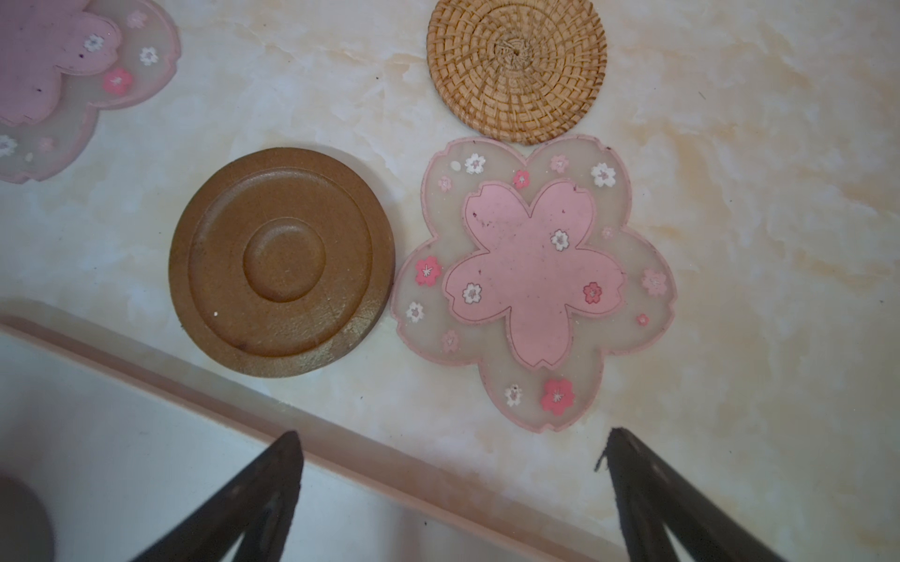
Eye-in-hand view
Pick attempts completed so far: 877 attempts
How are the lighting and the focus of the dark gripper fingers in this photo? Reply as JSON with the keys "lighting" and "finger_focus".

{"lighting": "soft and rather dim", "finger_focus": "blurry"}

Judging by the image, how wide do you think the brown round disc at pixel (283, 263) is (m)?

About 0.111 m, judging by the image.

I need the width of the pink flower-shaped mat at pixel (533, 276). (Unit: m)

I'd put it at 0.149 m.

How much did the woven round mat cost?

Can't tell from a photo.

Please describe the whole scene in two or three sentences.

Several coasters or mats lie on a pale, marble-patterned surface: a brown round one, a woven tan one, and pink flower-shaped ones, with one of these cut off at the top left. A pinkish edge runs diagonally across the lower part of the view, with a plain greyish area beyond it. Two dark gripper fingers reach in from the bottom.

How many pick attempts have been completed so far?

So far, 877 pick attempts have been completed.

